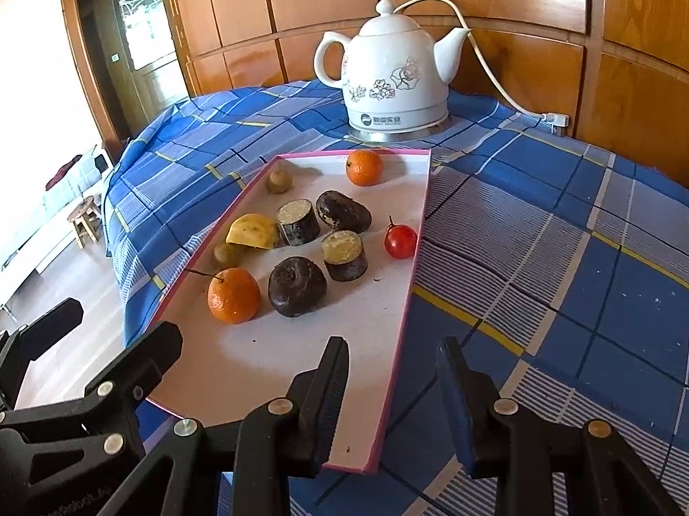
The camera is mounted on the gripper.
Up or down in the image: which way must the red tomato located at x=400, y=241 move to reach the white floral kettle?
up
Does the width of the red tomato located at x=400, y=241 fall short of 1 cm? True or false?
False.
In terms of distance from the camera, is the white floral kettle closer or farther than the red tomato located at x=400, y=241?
farther
